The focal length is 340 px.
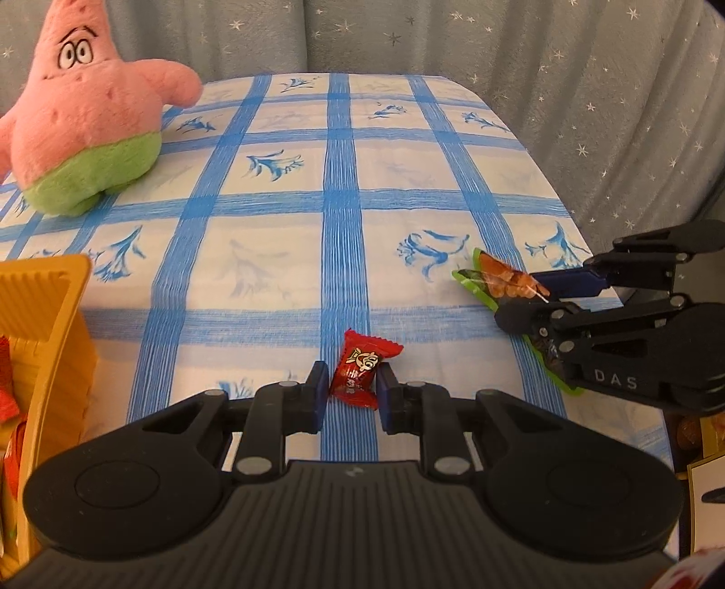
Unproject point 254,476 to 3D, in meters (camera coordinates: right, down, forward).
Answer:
(-0.019, 0.037, 0.057)

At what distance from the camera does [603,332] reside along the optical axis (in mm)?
115

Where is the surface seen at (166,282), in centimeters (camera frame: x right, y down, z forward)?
(-12.7, -0.4, 20.6)

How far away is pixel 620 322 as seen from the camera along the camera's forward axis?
107 millimetres

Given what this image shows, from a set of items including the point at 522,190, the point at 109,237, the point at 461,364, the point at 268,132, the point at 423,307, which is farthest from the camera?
the point at 268,132

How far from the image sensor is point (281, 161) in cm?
28.7

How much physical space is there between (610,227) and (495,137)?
803 millimetres

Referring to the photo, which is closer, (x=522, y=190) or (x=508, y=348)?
(x=508, y=348)

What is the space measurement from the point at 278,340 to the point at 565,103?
73.7 centimetres

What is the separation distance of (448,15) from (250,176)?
1.425 ft

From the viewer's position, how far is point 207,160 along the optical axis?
11.46 inches

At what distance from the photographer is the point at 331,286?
0.684ft

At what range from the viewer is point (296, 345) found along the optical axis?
0.186m

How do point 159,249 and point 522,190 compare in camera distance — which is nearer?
point 159,249

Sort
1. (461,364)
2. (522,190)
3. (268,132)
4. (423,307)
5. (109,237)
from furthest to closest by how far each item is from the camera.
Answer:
1. (268,132)
2. (522,190)
3. (109,237)
4. (423,307)
5. (461,364)

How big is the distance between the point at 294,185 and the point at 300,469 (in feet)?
0.794

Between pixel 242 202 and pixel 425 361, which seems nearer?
pixel 425 361

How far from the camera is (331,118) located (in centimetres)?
34.2

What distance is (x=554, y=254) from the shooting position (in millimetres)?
231

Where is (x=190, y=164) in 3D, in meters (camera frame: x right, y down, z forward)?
(-0.160, -0.120, 0.287)

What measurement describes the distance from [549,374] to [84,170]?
37.3 centimetres

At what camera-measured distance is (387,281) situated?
0.212 meters

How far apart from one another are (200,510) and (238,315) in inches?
6.18
